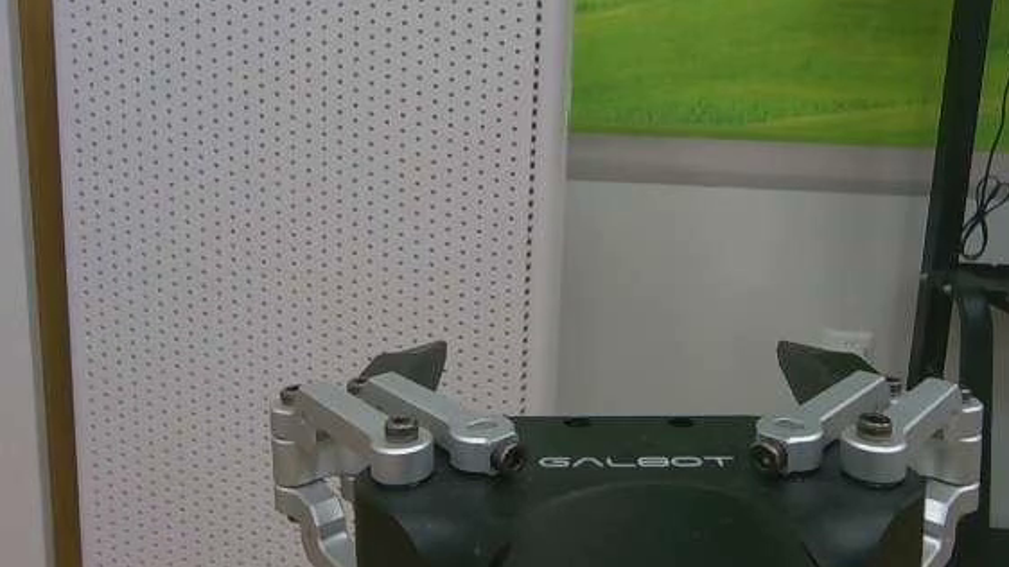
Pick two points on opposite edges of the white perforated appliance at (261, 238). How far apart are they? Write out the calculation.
Actual size ≈ 55.7 cm
Opposite edges: (65, 238), (562, 238)
Size in pixels = 562 − 65 = 497 px
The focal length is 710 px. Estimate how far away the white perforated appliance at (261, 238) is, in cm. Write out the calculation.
Depth = focal length × actual size ÷ size in pixels = 710 × 55.7 ÷ 497 = 79.6 cm
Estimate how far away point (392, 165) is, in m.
0.76
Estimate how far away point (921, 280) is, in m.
1.16
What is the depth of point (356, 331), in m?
0.79
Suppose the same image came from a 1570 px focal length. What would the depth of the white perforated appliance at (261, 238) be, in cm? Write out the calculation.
Depth = focal length × actual size ÷ size in pixels = 1570 × 55.7 ÷ 497 = 176.0 cm
